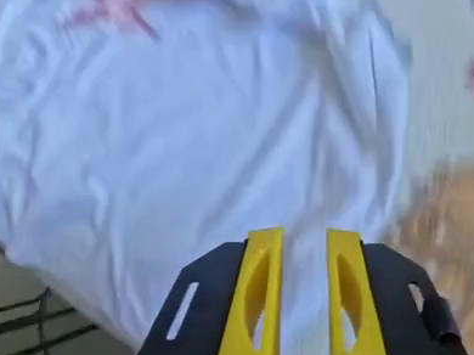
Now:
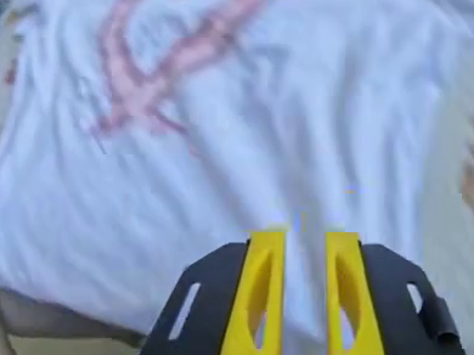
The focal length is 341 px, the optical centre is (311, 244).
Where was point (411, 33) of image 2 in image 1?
[390, 64]
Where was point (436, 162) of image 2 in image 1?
[355, 212]
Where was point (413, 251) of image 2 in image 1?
[295, 294]
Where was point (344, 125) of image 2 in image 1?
[274, 139]
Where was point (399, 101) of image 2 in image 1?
[343, 133]
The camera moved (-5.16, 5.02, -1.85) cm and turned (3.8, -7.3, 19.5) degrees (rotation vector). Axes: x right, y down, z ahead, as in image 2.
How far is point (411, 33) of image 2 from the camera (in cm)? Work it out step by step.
In image 1: (390, 64)
Lens distortion: too large to triangulate
Estimated depth ≈ 31.1 cm
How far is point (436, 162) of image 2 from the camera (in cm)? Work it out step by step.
In image 1: (355, 212)
Lens distortion: too large to triangulate
Estimated depth ≈ 30.0 cm
